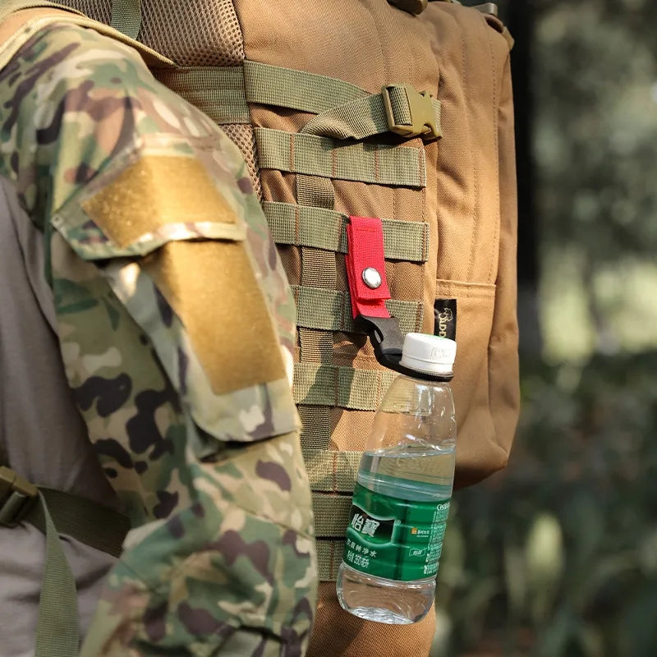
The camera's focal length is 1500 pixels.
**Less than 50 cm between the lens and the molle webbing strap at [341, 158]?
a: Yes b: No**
b

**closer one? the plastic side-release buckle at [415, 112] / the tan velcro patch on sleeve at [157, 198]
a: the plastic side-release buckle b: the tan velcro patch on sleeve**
b

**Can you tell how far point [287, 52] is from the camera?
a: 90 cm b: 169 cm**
a

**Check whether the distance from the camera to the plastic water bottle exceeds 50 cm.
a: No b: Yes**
b

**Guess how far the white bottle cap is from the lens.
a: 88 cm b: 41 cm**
a

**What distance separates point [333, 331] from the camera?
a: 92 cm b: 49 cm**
a

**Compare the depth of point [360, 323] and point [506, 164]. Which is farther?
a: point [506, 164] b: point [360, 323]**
a

